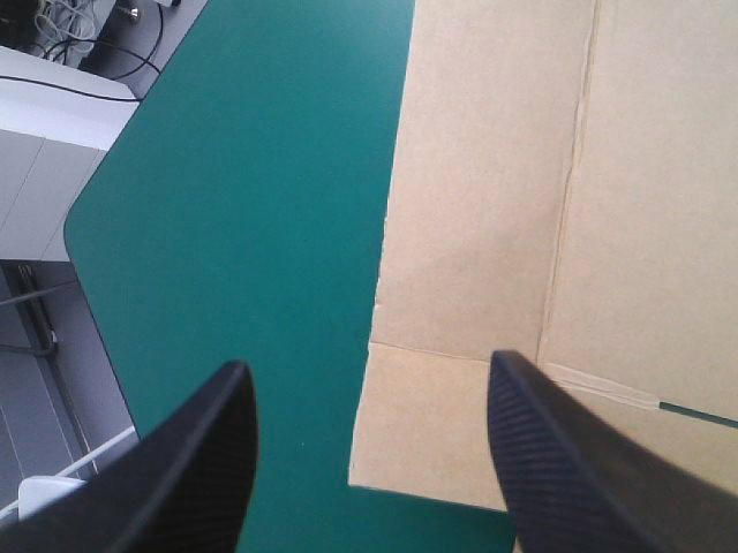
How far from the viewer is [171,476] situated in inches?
2.98

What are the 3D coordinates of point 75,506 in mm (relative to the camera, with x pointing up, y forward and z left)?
(-31, 70, 35)

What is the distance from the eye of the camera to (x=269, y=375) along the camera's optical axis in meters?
0.436

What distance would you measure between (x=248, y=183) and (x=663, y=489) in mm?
420

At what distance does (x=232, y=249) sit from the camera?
467 mm

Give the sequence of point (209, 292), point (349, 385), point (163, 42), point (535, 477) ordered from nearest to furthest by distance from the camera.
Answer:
point (535, 477)
point (349, 385)
point (209, 292)
point (163, 42)

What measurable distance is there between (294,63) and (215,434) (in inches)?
15.34

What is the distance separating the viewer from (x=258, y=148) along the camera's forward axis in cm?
45.6

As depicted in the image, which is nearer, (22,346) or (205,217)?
(205,217)

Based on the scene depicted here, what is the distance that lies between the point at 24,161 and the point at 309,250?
128.0cm

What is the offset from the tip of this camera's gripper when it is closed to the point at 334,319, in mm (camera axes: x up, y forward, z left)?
(-19, 284, 22)

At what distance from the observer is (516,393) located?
9.9 centimetres

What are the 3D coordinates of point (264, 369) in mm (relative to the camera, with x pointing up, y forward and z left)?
(-93, 439, 77)

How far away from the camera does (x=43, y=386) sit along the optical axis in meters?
2.085

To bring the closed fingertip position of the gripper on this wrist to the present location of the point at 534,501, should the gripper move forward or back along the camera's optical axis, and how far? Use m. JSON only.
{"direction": "back", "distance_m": 0.027}

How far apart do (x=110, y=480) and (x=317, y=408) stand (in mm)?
344

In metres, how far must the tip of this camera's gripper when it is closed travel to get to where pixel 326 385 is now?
0.294

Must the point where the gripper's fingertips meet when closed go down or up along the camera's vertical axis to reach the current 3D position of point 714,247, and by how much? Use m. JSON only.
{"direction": "up", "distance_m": 0.032}

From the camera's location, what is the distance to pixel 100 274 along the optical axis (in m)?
0.569

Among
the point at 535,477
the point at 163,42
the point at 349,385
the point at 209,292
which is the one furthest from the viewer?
the point at 163,42

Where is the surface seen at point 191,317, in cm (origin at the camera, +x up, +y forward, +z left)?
(-6.0, 49.0, 14.8)

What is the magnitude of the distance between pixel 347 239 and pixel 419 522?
18.9cm

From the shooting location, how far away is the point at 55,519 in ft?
0.218

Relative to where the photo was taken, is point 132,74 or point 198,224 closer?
point 198,224

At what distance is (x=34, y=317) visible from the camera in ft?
7.027
